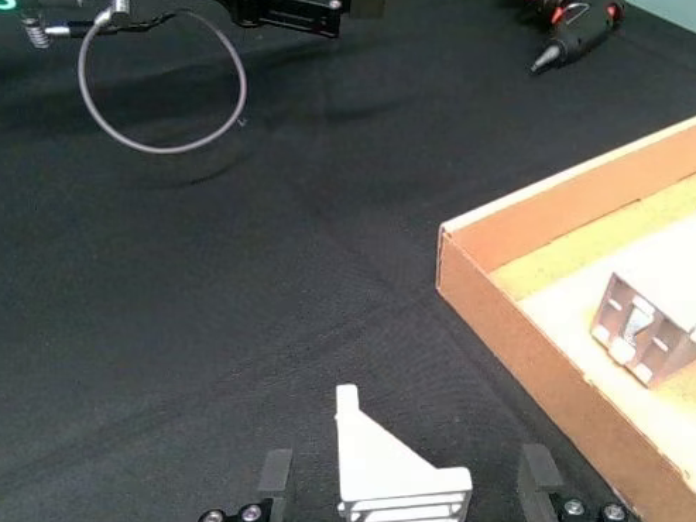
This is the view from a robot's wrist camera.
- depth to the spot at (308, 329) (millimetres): 249
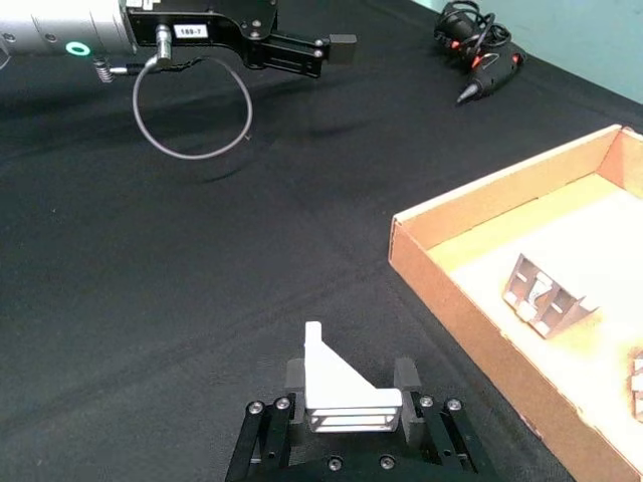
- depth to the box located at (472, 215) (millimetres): 262
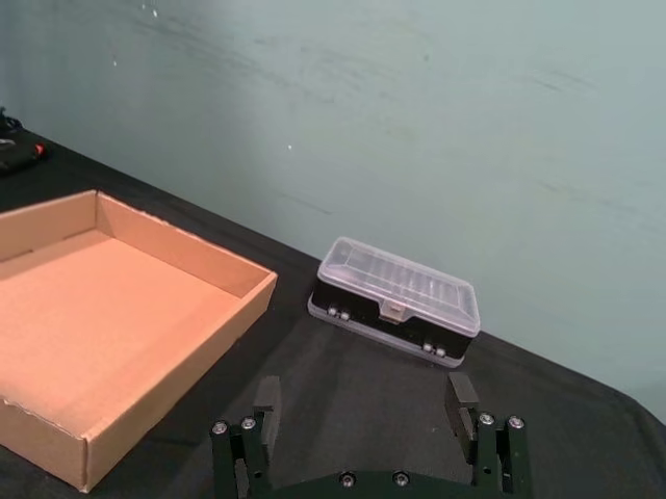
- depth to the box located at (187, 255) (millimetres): 381
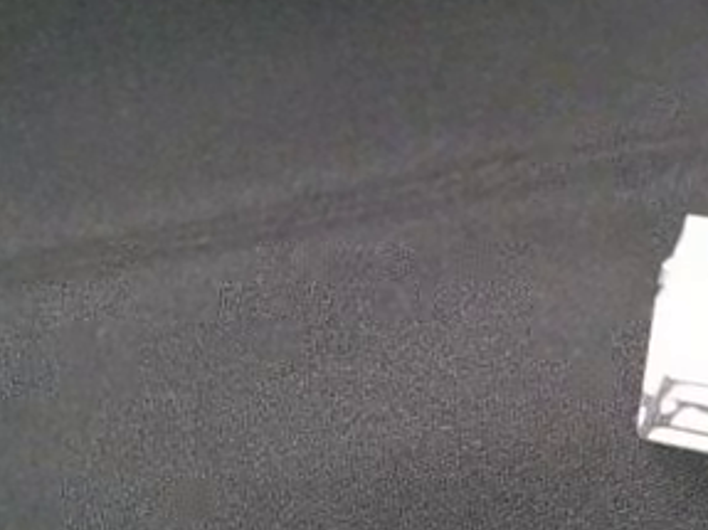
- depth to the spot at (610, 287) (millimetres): 241
